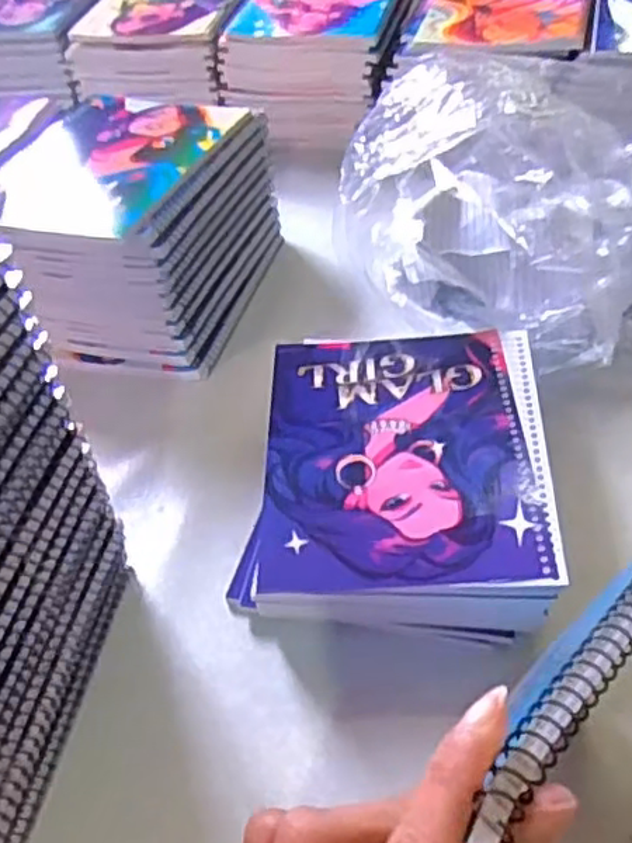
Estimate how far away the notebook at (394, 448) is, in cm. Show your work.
Edge pixels: (264, 464), (549, 464)
Physical span ~ 16.5 cm
Apparent span = 549 - 264 = 285 px
Focal length ~ 810 px
Distance from the camera = focal length * physical span / apparent span = 810 * 16.5 / 285 = 46.9 cm
